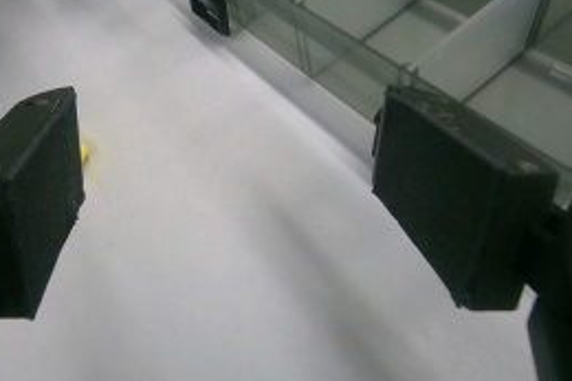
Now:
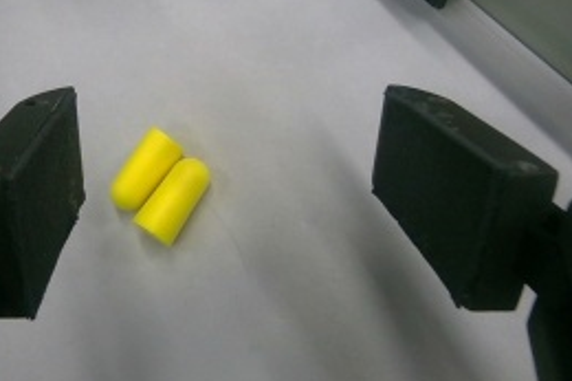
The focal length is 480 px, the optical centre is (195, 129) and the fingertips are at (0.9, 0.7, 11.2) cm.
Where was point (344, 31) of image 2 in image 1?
[174, 58]
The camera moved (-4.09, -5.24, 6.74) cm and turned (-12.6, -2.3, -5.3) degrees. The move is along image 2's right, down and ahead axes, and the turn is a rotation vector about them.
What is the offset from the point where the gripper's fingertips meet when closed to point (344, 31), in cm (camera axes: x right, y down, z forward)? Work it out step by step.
Same point in image 1: (174, 58)
Lens distortion: small
Without the rotation = (174, 58) rotated by (12.6, 2.3, 5.3) degrees = (205, -56)
Disparity in x = 205 - 344 = -139 px
Pixels from centre = 205 - 195 = 10 px
Depth = (focal length * move right - pixels from centre * move ahead) / disparity = (480 * (-4.09) - 10 * 6.74) / (-139) = (-1963.2 - 67.4) / (-139) = -2030.6 / (-139) = 14.6 cm
Right of the camera = (x - centre x) * depth / focal length = (344 - 195) * 14.6 / 480 = 4.5 cm
Down from the camera = (y - centre y) * depth / focal length = (31 - 129) * 14.6 / 480 = -3.0 cm
Offset = (right, down, depth) - fingertips = (4.5, -3.0, 14.6) - (0.9, 0.7, 11.2) = (3.6, -3.7, 3.4) cm
If I closed now, would that point be between the fingertips? no
